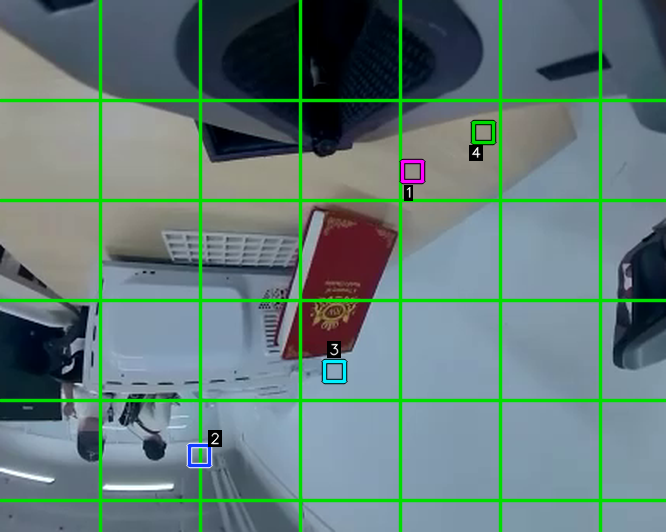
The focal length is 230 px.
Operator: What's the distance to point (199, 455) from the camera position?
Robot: 373.0 centimeters.
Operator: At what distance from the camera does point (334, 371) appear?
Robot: 121.3 centimeters.
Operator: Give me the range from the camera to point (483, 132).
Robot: 27.8 centimeters.
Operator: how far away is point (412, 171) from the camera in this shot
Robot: 33.8 centimeters.
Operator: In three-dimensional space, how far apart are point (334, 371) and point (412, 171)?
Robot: 113.9 centimeters.
